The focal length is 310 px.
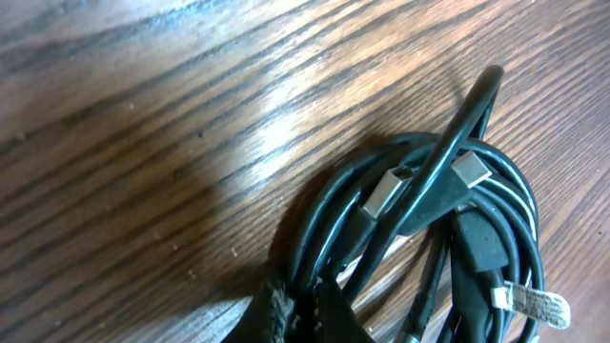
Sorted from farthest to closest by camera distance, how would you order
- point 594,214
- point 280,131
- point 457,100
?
point 594,214
point 457,100
point 280,131

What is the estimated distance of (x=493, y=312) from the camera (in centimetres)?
10.6

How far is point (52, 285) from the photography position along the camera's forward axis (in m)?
0.074

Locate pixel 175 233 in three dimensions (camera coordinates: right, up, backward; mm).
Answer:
(-35, -17, -83)

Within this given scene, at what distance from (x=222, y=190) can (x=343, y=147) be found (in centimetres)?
3.9

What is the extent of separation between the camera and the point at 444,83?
4.28 inches

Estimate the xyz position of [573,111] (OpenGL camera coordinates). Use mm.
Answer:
(127, 29, -145)

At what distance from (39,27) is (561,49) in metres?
0.178

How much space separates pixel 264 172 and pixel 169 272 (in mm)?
38

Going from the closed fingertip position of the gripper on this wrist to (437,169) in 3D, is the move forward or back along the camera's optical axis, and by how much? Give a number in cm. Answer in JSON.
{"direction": "back", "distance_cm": 1.8}

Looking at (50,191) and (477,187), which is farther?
(477,187)

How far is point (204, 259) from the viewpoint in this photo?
8.8cm

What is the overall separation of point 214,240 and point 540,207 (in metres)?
0.159

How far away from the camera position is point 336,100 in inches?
3.66

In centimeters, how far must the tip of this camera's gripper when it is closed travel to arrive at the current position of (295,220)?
1.9

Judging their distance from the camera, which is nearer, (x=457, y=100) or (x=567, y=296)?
(x=457, y=100)

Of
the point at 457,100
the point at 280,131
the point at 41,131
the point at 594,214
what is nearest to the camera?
the point at 41,131

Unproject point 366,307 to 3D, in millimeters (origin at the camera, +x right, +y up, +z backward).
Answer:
(24, -53, -121)

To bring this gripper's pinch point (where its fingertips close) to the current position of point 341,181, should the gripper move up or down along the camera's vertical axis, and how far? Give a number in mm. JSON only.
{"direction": "up", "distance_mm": 31}

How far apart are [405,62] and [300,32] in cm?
3.7

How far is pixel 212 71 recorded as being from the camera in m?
0.077

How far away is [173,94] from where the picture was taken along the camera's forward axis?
75 millimetres

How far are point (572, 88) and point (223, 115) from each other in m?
0.157

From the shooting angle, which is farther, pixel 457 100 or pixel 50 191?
pixel 457 100

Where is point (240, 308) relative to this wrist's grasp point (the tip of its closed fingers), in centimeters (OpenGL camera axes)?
(-2.0, -0.9, -0.2)

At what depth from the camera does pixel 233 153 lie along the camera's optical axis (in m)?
0.084

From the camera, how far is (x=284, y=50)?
8.3cm
